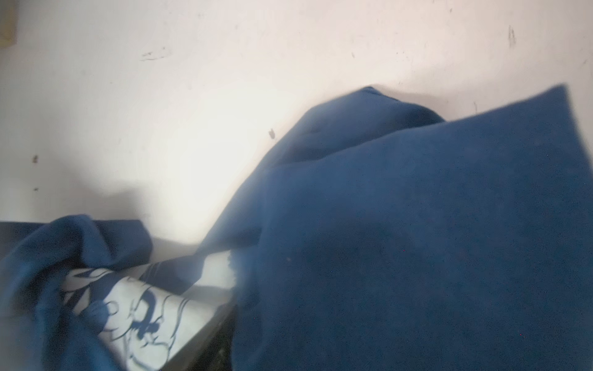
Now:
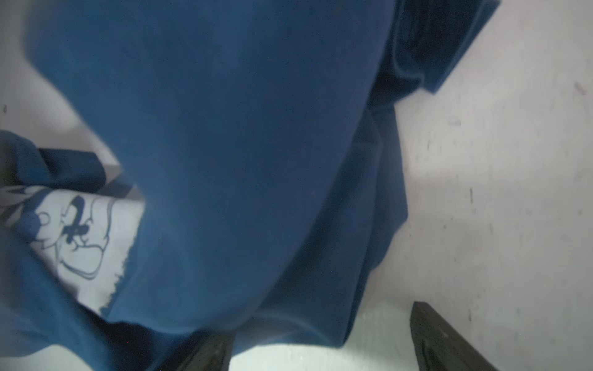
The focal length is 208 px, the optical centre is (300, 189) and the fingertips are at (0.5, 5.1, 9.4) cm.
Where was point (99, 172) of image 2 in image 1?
[147, 245]
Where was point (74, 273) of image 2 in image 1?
[142, 368]
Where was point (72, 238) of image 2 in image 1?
[143, 335]
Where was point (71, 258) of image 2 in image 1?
[140, 354]
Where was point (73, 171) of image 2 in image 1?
[127, 247]
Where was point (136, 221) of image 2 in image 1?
[203, 324]
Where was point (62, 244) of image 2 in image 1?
[132, 339]
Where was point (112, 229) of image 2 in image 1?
[179, 329]
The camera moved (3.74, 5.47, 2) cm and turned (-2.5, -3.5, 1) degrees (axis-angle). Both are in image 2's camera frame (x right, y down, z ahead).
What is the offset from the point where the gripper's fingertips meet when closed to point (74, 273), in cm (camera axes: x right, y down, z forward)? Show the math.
Match in image 1: (142, 368)
Lens distortion: small
Corrected for the turn = (142, 368) rotated by (2.5, 3.5, -1) degrees = (169, 348)
Parallax in x = 169 - 74 = 95 px
Pixels from centre = 169 - 300 = -131 px
Depth = (focal length × move right - pixels from centre × move ahead) / parallax = (208 × 3.74 - (-131) × 2) / 95 = (777.92 - (-262)) / 95 = 1039.92 / 95 = 10.9 cm
Right of the camera ≈ -11.9 cm
Down from the camera ≈ 4.1 cm
From the fingertips = (right, down, depth) - fingertips = (-11.9, 4.1, 10.9) - (0.5, 5.1, 9.4) = (-12.4, -1.0, 1.5) cm
Is that point where the fingertips would close? no
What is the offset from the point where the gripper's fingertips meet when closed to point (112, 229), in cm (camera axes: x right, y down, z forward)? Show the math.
Match in image 1: (179, 329)
Lens distortion: small
Corrected for the turn = (179, 329) rotated by (2.5, 3.5, -1) degrees = (201, 314)
Parallax in x = 201 - 112 = 89 px
Pixels from centre = 201 - 300 = -99 px
Depth = (focal length × move right - pixels from centre × move ahead) / parallax = (208 × 3.74 - (-99) × 2) / 89 = (777.92 - (-198)) / 89 = 975.92 / 89 = 11.0 cm
Right of the camera = (x - centre x) × depth / focal length = (112 - 300) × 11.0 / 208 = -9.9 cm
Down from the camera = (y - centre y) × depth / focal length = (229 - 189) × 11.0 / 208 = 2.1 cm
From the fingertips = (right, down, depth) - fingertips = (-9.9, 2.1, 11.0) - (0.5, 5.1, 9.4) = (-10.4, -3.0, 1.6) cm
Is that point where the fingertips would close? no
